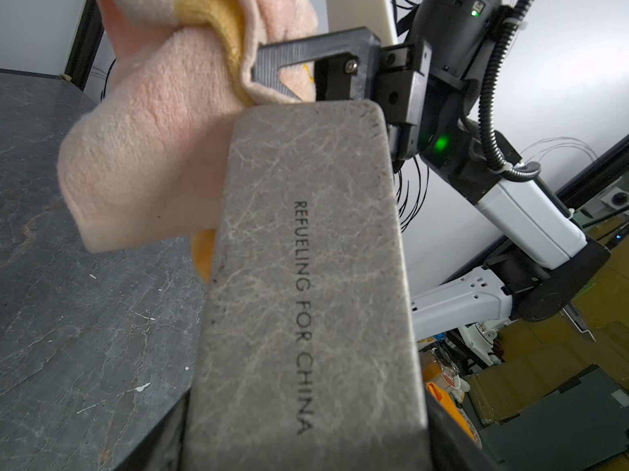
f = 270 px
When the surface at [351, 265] and the surface at [38, 164] are compared by camera distance, the farther is the surface at [38, 164].
A straight line from the surface at [306, 409] to the surface at [233, 18] would be 13.6 cm long.
The camera is separated from the surface at [248, 348] by 8.6 cm.
The distance between the lens and the surface at [233, 18] is 10.9 cm.
The distance from the surface at [248, 348] to the surface at [38, 164] is 52.2 cm.
The z-distance from the camera to the surface at [306, 409] is 7.8 cm.
The surface at [96, 384] is more remote from the camera than the surface at [330, 331] by 18.6 cm.
The real-world distance between the surface at [351, 265] and the surface at [96, 384] is approximately 32.6 cm.
